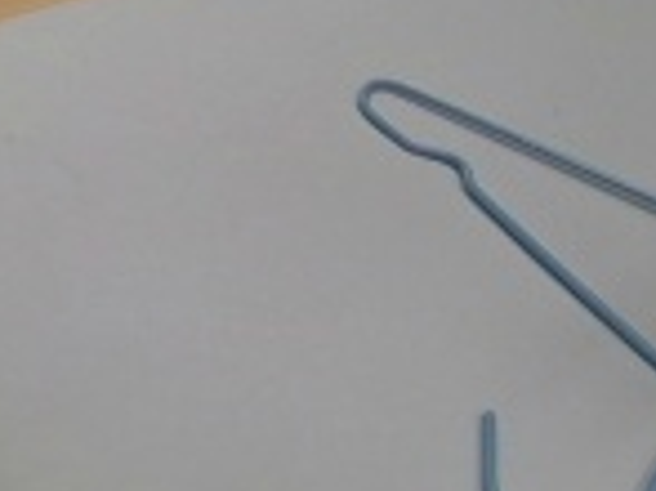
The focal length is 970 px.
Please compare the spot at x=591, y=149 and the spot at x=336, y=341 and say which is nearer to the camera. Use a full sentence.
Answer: Looking at the spot at x=591, y=149 and the spot at x=336, y=341, the camera sits closer to the spot at x=336, y=341.
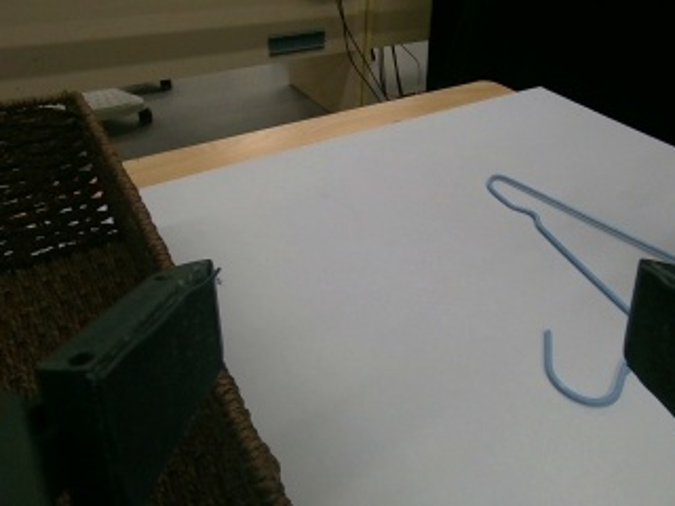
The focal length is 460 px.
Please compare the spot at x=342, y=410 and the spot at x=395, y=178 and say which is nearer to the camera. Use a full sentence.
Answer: Looking at the spot at x=342, y=410 and the spot at x=395, y=178, the camera sits closer to the spot at x=342, y=410.
